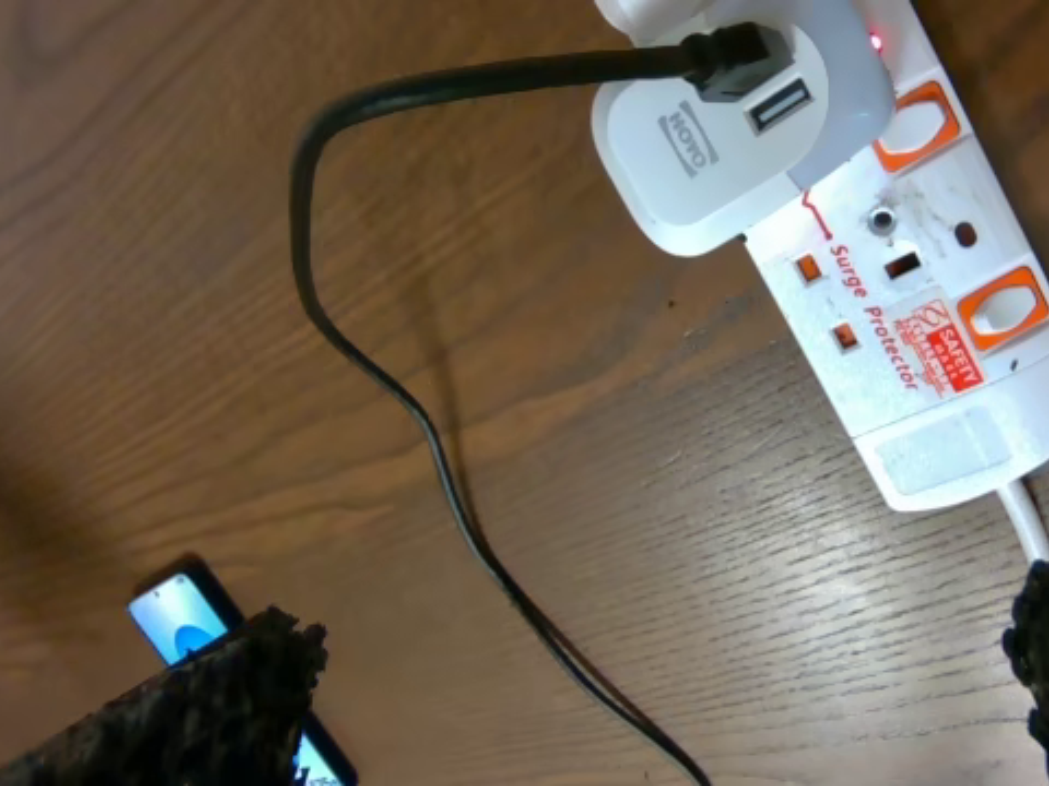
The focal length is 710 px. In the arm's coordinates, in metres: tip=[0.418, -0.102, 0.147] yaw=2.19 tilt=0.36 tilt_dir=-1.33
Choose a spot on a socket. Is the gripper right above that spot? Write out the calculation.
Socket: at (925, 328)
Where the gripper would land: (789, 363)
Offset right in the image ≈ 0.040 m
Offset up in the image ≈ 0.020 m
Image right, in the arm's axes = (cos(yaw), sin(yaw)) = (cos(2.19), sin(2.19)) = (-0.580, 0.814)
Image up, in the arm's axes = (-sin(yaw), cos(yaw)) = (-0.814, -0.580)
Move = offset right * image right + offset up * image up = 0.040 * (-0.580, 0.814) + 0.020 * (-0.814, -0.580) = (-0.039, 0.021) m
Target = tip + move = (0.418, -0.102) + (-0.039, 0.021) = (0.379, -0.081) m
Distance to move = sqrt((-0.039)^2 + 0.021^2) = 0.044 m
Lined up (within 0.02 m)? 0.044 >= 0.02, so no
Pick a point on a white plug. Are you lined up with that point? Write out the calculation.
White plug: at (717, 132)
Where the gripper would land: (789, 363)
Offset right in the image ≈ -0.013 m
Offset up in the image ≈ 0.070 m
Image right, in the arm's axes = (cos(yaw), sin(yaw)) = (cos(2.19), sin(2.19)) = (-0.580, 0.814)
Image up, in the arm's axes = (-sin(yaw), cos(yaw)) = (-0.814, -0.580)
Move = offset right * image right + offset up * image up = -0.013 * (-0.580, 0.814) + 0.070 * (-0.814, -0.580) = (-0.049, -0.051) m
Target = tip + move = (0.418, -0.102) + (-0.049, -0.051) = (0.369, -0.153) m
Distance to move = sqrt((-0.049)^2 + (-0.051)^2) = 0.071 m
Lined up (within 0.02 m)? 0.071 >= 0.02, so no
